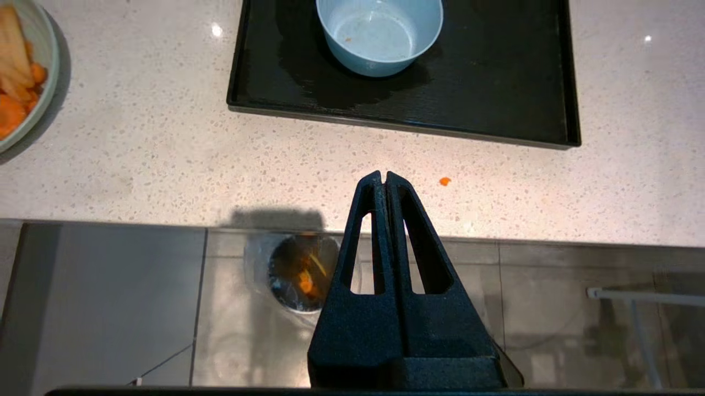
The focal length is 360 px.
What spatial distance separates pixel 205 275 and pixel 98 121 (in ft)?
2.799

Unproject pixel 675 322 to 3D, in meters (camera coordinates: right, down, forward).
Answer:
(1.131, 0.421, 1.245)

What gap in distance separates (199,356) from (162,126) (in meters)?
0.908

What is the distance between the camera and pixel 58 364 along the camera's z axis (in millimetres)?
411

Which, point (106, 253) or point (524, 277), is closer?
point (106, 253)

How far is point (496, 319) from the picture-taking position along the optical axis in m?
1.163

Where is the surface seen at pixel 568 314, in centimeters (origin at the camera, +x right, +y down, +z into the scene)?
(72.6, 37.8, 119.8)

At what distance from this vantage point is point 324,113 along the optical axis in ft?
1.131

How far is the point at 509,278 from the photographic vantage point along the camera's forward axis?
119.4cm

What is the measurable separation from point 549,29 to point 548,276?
1.019 metres

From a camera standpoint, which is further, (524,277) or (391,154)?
(524,277)

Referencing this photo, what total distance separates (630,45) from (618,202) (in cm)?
20.4

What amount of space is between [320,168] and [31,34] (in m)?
0.277

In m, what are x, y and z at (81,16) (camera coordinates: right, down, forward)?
(-0.259, -0.177, 0.336)

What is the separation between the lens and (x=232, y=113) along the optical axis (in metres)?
0.341

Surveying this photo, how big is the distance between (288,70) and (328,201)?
5.36 inches

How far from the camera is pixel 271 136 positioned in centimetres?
34.3

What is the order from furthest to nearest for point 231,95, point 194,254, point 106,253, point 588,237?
1. point 194,254
2. point 106,253
3. point 588,237
4. point 231,95

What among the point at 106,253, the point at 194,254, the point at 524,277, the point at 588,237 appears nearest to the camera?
the point at 588,237

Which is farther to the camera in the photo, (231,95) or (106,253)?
(106,253)

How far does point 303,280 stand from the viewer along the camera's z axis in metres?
0.902

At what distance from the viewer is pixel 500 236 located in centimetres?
36.0

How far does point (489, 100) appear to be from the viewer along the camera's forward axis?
38.2 centimetres
